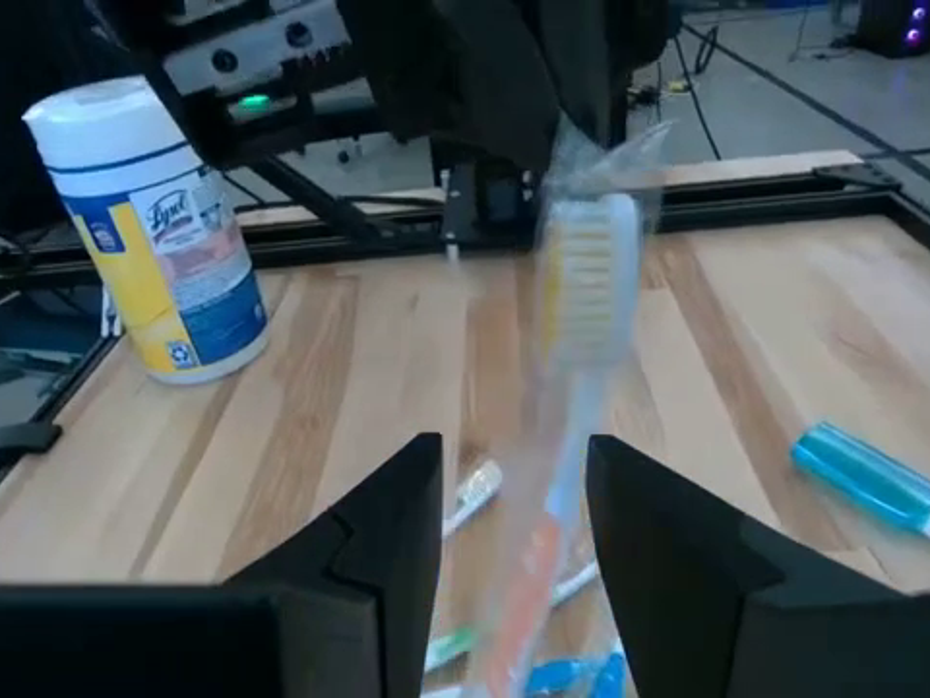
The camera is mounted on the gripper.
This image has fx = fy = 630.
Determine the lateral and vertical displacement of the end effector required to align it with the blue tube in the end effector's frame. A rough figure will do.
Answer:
0.21 metres to the right / 0.12 metres down
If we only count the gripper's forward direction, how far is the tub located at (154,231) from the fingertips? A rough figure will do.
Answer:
0.33 metres
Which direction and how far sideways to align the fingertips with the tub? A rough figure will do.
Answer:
0.22 metres to the left
